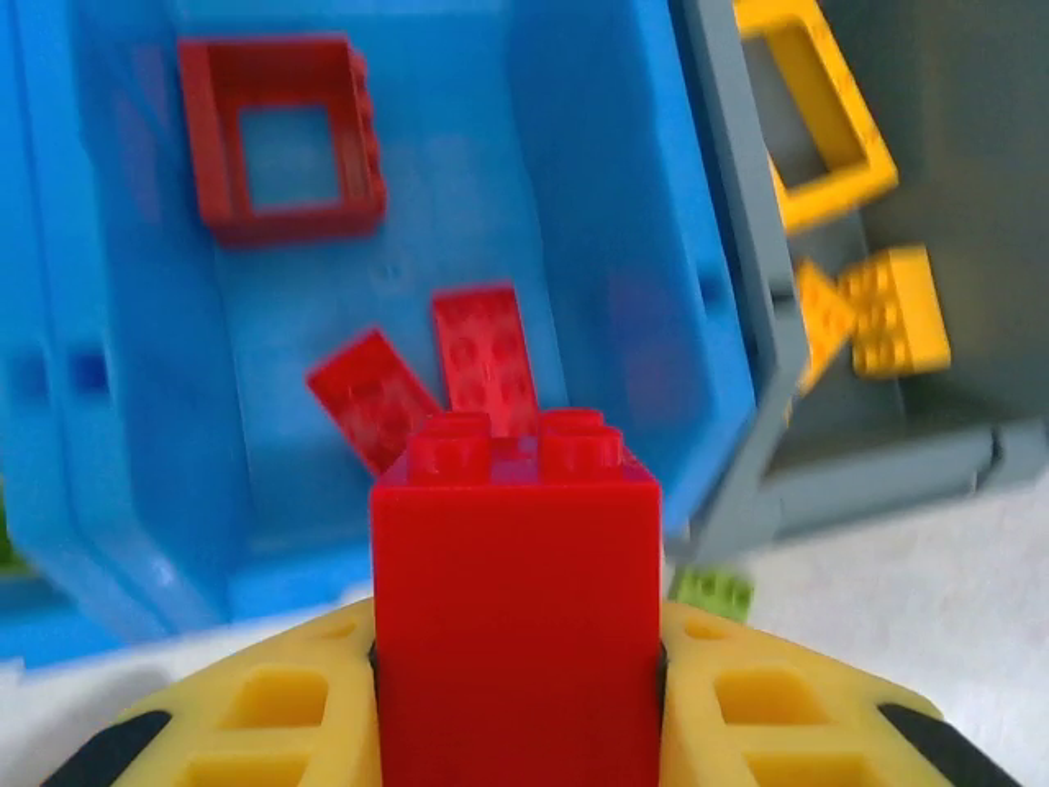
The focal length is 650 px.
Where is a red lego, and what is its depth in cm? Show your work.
Location: (518, 640)
Edge pixels: (376, 598), (659, 598)
Apparent size = 659 - 376 = 283 px
True size ≈ 3.1 cm
Depth = focal length × true size / apparent size = 650 × 3.1 / 283 = 7.1 cm
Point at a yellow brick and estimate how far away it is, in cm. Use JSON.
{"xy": [902, 335], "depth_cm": 26.4}
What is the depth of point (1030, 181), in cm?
22.2
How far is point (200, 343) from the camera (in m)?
0.20
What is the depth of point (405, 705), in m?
0.06
